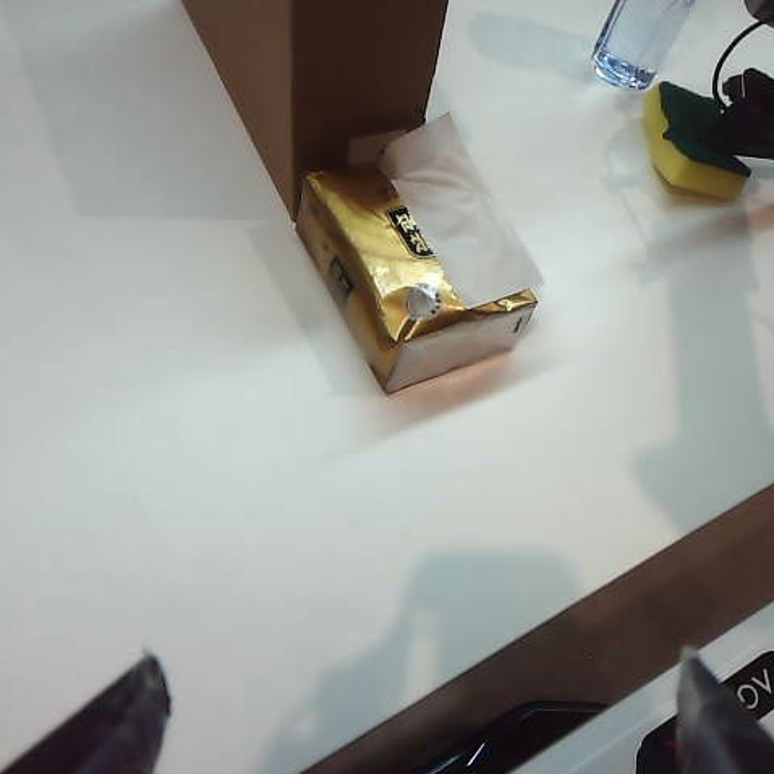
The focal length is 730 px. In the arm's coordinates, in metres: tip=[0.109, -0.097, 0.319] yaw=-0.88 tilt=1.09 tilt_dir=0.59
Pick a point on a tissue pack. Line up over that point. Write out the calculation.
Tissue pack: pixel (415, 276)
Going straight down, the gripper lands: below the image
Error right in the image ≈ 0.006 m
Error up in the image ≈ 0.271 m
Image right, in the arm's axes = (cos(yaw), sin(yaw)) = (cos(-0.88), sin(-0.88)) = (0.637, -0.771)
Image up, in the arm's axes = (-sin(yaw), cos(yaw)) = (0.771, 0.637)
Move = error right × image right + error up × image up = 0.006 × (0.637, -0.771) + 0.271 × (0.771, 0.637) = (0.213, 0.168) m
New position = tip + move = (0.109, -0.097) + (0.213, 0.168) = (0.322, 0.071) m
Distance to move = √(0.213² + 0.168²) = 0.271 m
Already lined up (within 0.02 m)? 0.271 ≥ 0.02, so no
